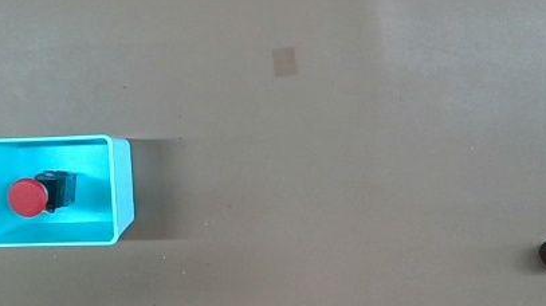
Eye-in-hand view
The breadth of the red button is about 3.9 centimetres.
The depth of the red button is 50.4 centimetres.
The distance from the camera to the blue bin is 58.0 centimetres.
